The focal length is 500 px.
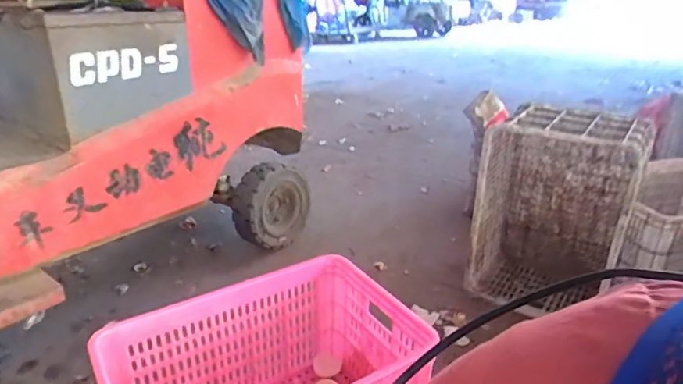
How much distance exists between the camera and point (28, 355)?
1273 mm

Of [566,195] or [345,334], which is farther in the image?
[566,195]

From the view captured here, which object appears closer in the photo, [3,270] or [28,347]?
[3,270]

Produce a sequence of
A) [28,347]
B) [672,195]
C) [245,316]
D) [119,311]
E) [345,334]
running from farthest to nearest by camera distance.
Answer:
[672,195], [119,311], [28,347], [345,334], [245,316]

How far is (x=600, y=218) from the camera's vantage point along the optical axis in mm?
1471

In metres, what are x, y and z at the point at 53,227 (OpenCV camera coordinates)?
(-0.682, 0.084, 1.177)

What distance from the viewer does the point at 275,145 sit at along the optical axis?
7.417ft

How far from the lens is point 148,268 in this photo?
1.700 metres

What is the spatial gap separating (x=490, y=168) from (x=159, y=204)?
0.956 metres

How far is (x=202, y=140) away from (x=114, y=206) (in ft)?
1.096

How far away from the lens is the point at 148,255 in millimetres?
1843

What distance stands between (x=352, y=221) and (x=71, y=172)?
3.762 ft

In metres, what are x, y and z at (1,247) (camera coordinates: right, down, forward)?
(-0.746, 0.122, 1.089)

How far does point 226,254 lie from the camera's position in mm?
1750

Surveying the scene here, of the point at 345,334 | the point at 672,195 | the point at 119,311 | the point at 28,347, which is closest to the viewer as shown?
the point at 345,334

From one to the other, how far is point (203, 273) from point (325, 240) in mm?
527

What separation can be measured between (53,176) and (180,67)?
0.480 meters

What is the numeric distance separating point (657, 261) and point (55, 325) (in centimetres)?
164.8

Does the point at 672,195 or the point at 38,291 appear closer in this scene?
the point at 38,291

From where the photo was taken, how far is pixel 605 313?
0.215 m

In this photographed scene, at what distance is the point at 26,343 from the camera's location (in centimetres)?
131.4

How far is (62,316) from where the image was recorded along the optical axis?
140.4 cm

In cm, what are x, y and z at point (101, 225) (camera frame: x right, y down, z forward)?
(-61.3, 8.5, 126.8)
